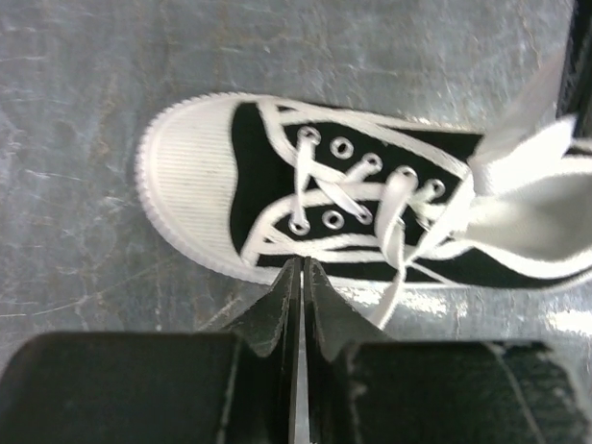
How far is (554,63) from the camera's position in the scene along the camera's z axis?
11.2 cm

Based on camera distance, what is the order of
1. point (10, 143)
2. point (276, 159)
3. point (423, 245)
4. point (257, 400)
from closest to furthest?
1. point (257, 400)
2. point (423, 245)
3. point (276, 159)
4. point (10, 143)

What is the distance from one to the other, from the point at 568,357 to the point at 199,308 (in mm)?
227

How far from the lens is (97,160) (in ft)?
0.69

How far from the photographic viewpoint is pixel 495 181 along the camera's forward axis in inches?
4.14

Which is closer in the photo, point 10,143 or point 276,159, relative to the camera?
point 276,159

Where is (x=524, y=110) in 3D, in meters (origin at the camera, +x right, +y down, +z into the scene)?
(0.072, -0.035, 0.115)

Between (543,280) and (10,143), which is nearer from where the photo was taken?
(543,280)

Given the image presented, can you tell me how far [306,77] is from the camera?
8.31 inches

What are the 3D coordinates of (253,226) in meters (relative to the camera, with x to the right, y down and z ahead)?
(-0.020, 0.002, 0.174)

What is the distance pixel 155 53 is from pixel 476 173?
181 mm

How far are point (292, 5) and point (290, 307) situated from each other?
0.591ft

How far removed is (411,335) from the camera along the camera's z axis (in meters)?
0.22

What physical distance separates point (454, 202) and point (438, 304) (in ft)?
0.33

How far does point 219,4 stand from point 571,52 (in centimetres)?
17.9

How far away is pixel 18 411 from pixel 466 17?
0.26 m

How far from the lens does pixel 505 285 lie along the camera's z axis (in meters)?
0.16

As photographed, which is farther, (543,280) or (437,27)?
(437,27)

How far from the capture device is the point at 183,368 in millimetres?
33

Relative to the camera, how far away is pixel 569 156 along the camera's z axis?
149 mm

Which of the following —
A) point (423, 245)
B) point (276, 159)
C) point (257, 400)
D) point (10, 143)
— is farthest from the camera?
point (10, 143)

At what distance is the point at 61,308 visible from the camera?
214mm

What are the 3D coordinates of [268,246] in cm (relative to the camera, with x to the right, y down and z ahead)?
(-1.3, 1.1, 17.5)
